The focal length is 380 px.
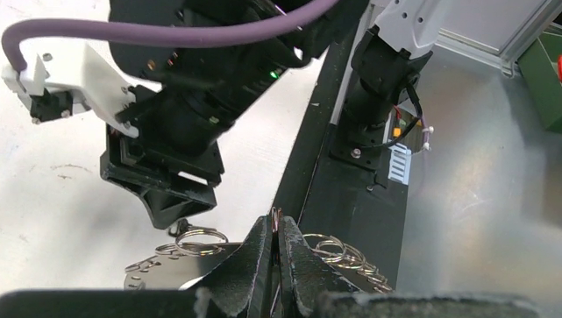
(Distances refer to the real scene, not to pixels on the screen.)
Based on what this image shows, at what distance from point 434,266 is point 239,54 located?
14.07 inches

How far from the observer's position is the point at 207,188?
1.079ft

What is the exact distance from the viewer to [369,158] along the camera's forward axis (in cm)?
52.1

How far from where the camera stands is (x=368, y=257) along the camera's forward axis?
1.438ft

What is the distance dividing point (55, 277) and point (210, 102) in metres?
0.244

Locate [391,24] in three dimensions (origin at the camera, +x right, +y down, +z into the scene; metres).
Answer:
(0.123, -0.149, 0.428)

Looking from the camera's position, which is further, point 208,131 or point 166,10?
point 208,131

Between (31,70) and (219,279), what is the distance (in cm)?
22.4

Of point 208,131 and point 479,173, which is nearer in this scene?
point 208,131

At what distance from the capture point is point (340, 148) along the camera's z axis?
0.523 meters

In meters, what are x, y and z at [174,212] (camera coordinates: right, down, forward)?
(-0.095, 0.048, 0.339)

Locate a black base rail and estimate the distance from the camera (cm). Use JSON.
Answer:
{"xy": [328, 184], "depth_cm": 48.8}

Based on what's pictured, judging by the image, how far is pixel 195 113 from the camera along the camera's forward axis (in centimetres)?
27.3

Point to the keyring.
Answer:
[169,268]

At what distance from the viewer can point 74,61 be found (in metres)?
0.253

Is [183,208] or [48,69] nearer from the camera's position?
[48,69]

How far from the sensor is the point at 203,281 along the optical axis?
0.083m

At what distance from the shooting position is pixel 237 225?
43.0 centimetres

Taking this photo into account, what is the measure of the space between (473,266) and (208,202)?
347 mm
